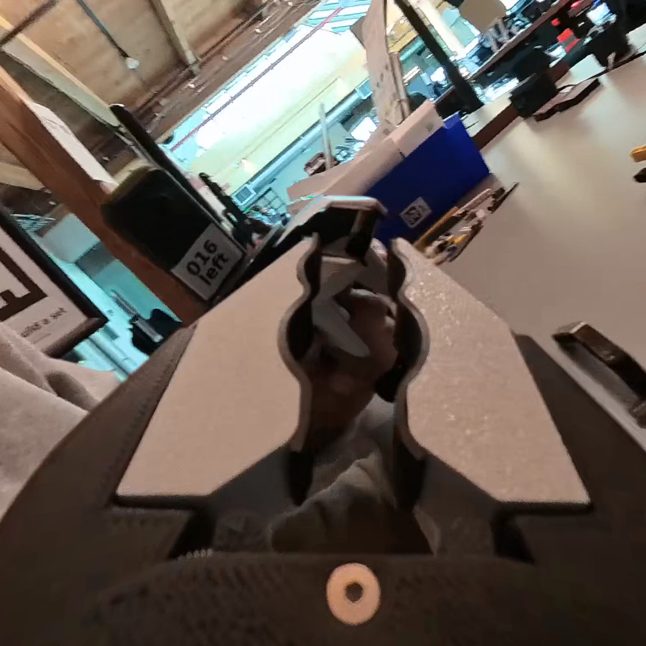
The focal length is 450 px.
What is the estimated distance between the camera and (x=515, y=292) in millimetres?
321

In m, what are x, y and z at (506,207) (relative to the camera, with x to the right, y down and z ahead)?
(0.204, -0.129, 0.473)

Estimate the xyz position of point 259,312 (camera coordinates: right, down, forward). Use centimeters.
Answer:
(-1.3, -0.3, 10.0)

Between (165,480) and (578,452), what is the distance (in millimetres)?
62

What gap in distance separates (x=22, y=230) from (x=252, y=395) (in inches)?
32.80

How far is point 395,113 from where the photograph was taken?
1331mm

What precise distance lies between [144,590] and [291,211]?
73.4 cm

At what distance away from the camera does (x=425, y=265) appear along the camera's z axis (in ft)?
0.37

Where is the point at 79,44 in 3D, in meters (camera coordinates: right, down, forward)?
(-2.350, -2.752, 4.363)

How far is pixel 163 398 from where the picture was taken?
8.2 cm

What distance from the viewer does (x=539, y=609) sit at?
50 mm

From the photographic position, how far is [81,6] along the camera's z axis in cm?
391.2

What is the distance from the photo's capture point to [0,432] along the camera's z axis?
284 millimetres

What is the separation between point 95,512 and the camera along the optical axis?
0.219 ft

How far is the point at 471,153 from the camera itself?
2.095ft
